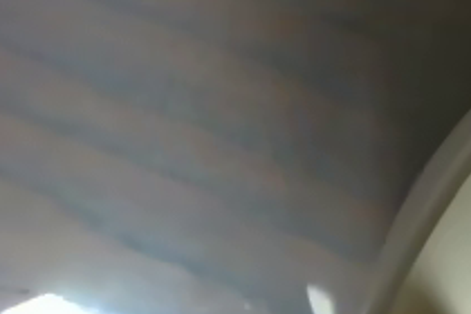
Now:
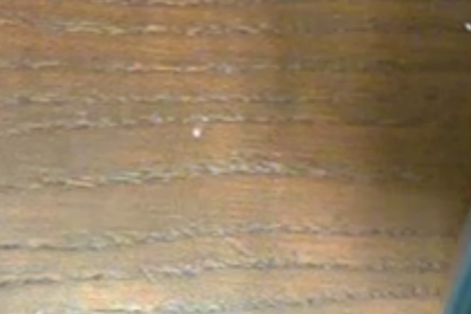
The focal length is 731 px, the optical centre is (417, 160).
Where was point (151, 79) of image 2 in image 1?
out of view
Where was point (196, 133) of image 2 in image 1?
out of view
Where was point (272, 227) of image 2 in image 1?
out of view
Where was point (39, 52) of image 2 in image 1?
out of view
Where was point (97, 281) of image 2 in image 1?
out of view
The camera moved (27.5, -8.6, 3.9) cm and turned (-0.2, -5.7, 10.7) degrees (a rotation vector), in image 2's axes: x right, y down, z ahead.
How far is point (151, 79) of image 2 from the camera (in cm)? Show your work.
Match in image 1: out of view, so can't triangulate
Depth ≈ 13.6 cm
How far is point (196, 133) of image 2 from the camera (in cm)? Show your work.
Match in image 1: out of view, so can't triangulate
Depth ≈ 13.8 cm
